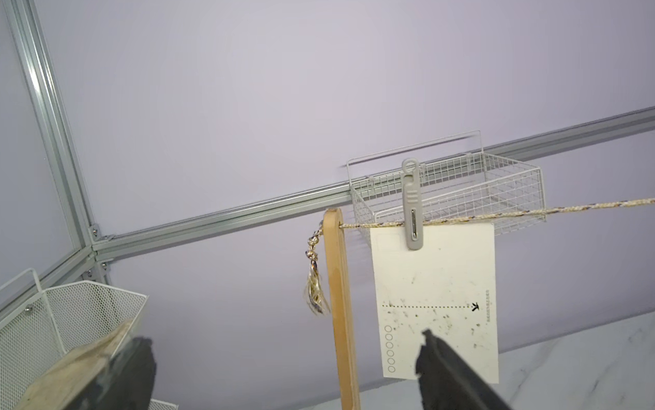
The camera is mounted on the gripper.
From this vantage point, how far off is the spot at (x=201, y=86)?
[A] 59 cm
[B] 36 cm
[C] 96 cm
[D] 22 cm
A
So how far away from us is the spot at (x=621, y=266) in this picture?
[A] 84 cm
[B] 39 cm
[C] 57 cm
A
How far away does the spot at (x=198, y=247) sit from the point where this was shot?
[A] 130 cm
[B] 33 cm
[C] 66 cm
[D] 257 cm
C
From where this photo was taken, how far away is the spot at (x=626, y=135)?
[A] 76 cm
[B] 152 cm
A
